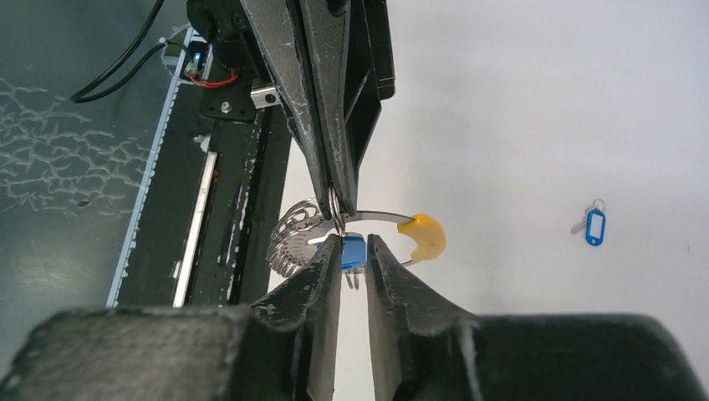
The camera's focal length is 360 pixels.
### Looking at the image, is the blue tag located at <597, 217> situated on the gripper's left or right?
Right

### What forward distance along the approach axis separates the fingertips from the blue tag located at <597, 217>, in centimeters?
18.9 centimeters

